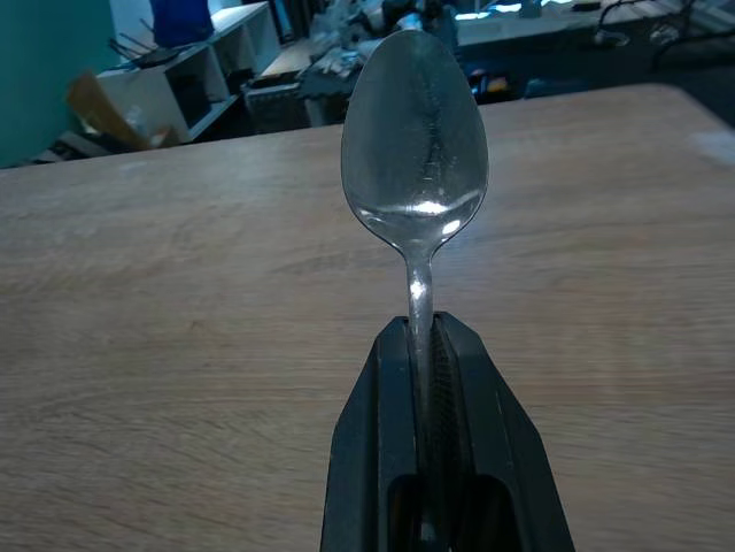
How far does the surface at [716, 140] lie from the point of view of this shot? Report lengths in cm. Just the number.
29.0
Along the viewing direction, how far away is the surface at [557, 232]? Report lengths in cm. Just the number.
24.2
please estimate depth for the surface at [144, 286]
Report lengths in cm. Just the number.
27.7
